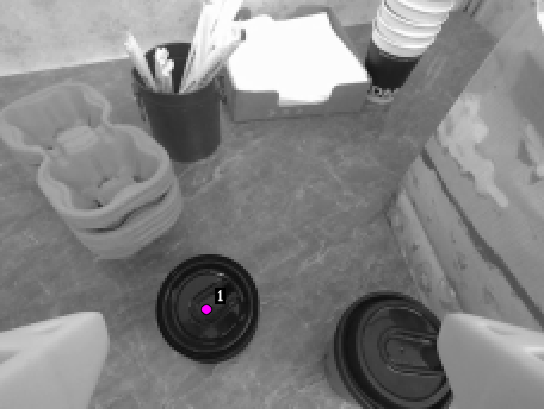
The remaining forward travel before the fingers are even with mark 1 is 16.5 cm.
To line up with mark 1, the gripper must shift left.
